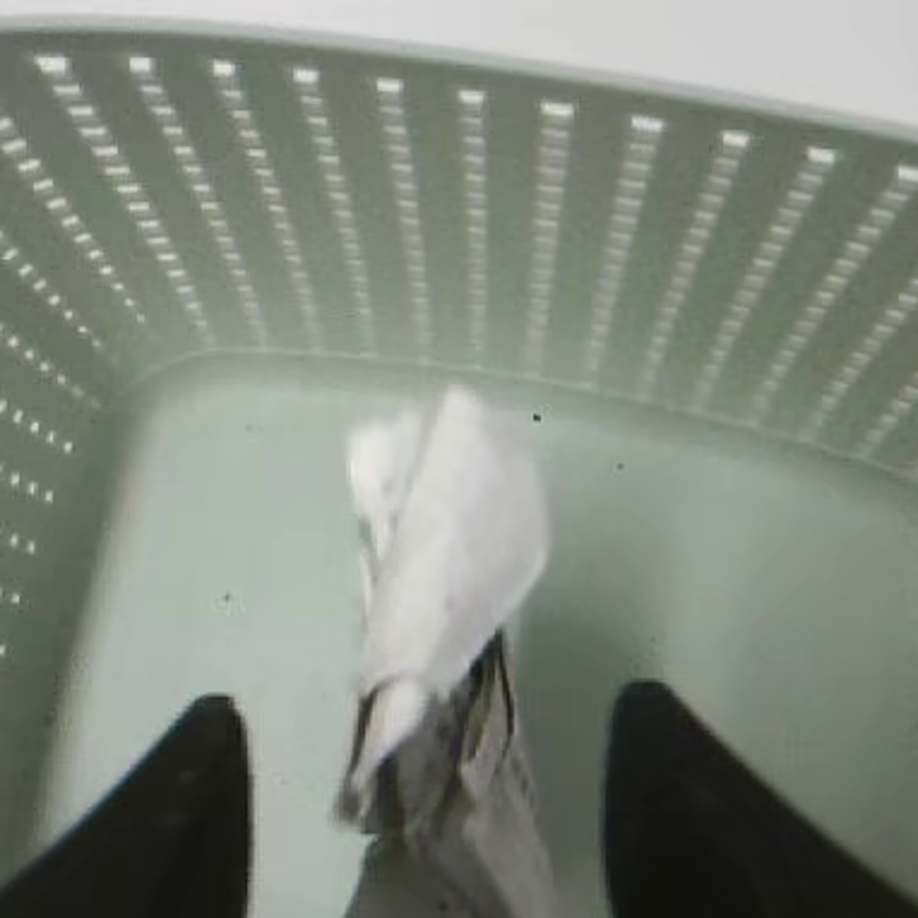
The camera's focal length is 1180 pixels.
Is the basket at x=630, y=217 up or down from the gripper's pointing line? up
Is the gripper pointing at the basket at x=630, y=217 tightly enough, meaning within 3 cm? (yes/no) no
